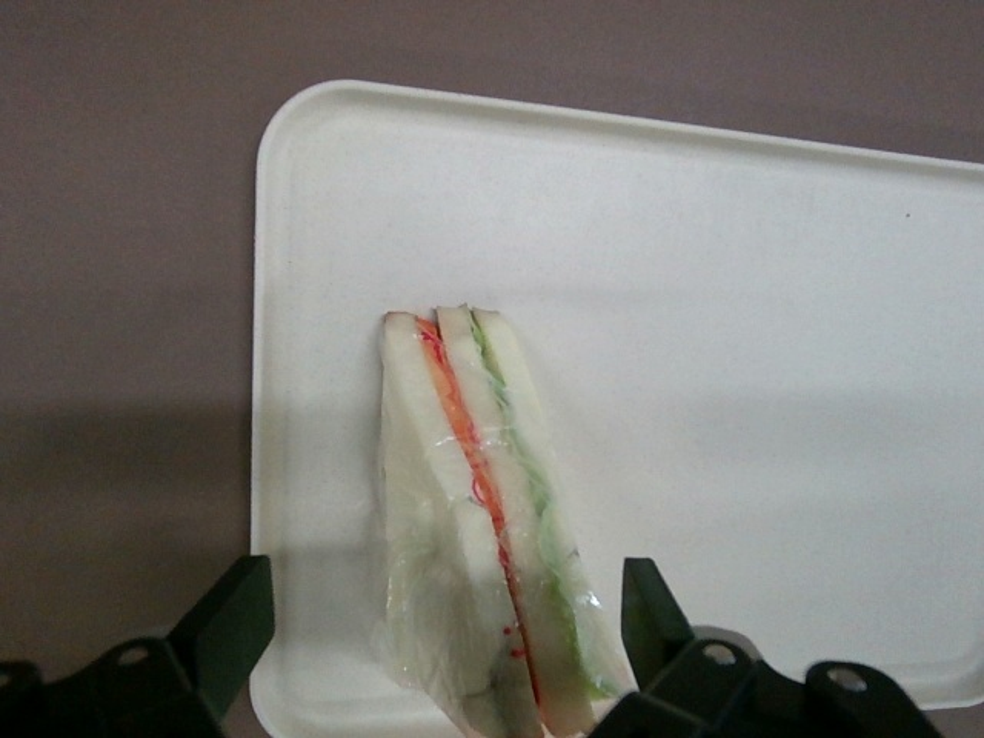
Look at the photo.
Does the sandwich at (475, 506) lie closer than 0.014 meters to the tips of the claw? no
